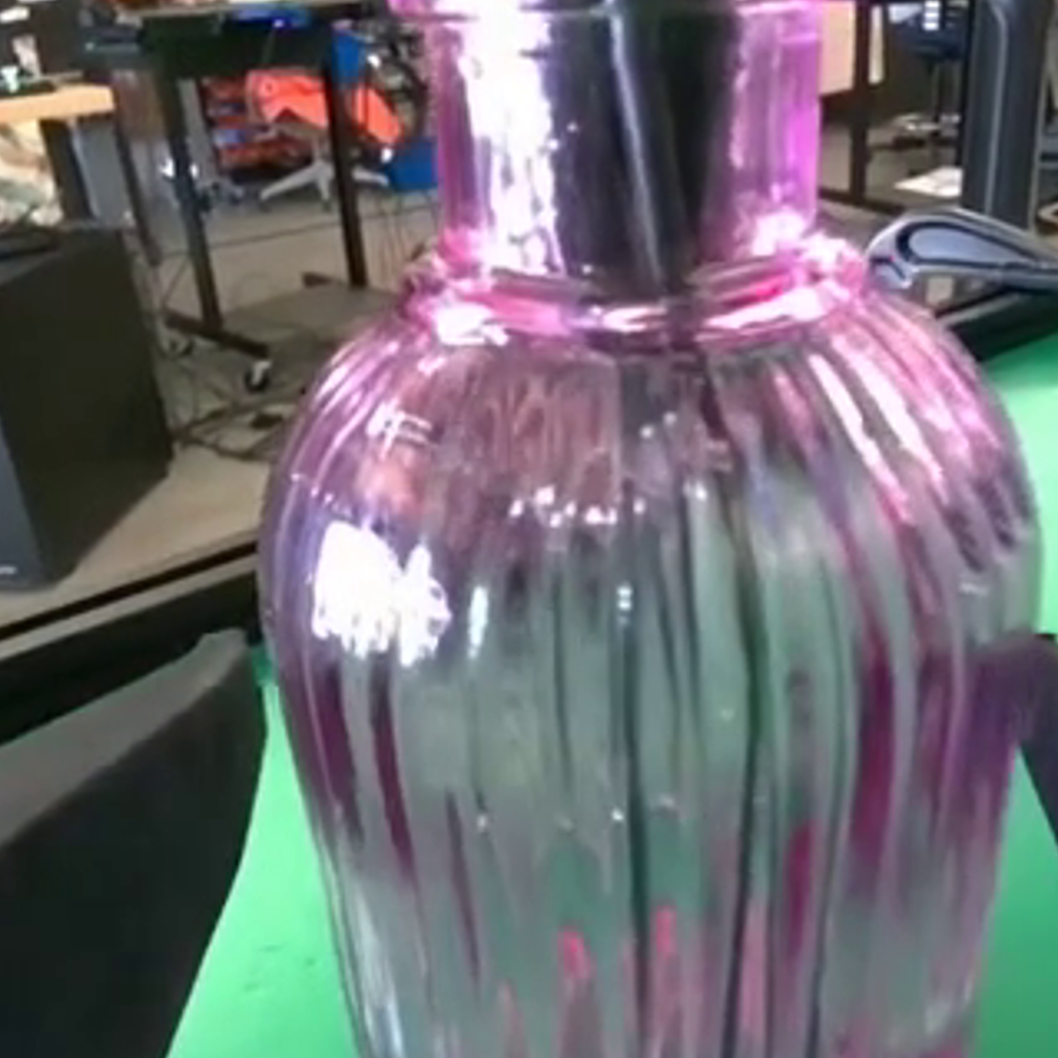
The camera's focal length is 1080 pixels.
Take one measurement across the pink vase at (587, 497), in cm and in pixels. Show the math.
True size ~ 5.8 cm
Endpoints: (270, 497), (1026, 497)
Size in the image = 1026 - 270 = 756 px
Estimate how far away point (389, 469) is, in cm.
7.6
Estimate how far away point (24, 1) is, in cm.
263.4
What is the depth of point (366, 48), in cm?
310.7
